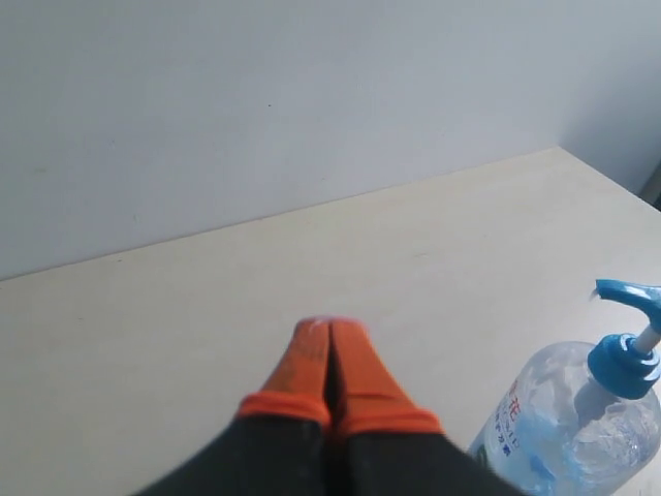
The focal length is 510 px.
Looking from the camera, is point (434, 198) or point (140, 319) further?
point (434, 198)

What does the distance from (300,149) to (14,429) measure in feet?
1.40

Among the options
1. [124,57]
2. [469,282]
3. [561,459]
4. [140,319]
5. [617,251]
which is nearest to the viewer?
[561,459]

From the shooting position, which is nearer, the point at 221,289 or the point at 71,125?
the point at 71,125

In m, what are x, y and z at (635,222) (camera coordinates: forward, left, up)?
(0.827, -0.494, 0.003)

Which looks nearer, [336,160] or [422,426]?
[422,426]

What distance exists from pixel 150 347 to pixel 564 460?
388 millimetres

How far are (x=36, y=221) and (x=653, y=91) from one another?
1.10 metres

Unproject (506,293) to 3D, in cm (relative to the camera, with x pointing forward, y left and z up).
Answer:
(65.8, -22.9, -8.9)

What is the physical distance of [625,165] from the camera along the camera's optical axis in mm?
1188

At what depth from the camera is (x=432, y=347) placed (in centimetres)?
57.3

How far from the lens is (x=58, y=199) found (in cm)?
54.1

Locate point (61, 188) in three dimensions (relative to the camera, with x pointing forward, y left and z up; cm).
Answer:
(53.6, 27.9, 3.8)

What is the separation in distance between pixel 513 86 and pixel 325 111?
0.34 meters

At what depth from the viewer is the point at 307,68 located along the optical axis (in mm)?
596

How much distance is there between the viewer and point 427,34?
65.2 centimetres

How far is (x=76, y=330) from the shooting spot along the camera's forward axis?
52.8 centimetres

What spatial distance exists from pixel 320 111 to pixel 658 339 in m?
0.46

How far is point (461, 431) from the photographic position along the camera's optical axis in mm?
494

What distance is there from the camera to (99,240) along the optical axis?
0.60m

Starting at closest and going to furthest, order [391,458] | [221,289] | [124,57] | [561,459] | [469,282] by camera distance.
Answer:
[391,458], [561,459], [124,57], [221,289], [469,282]

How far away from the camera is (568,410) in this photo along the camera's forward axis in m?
0.31

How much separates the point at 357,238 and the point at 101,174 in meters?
0.34
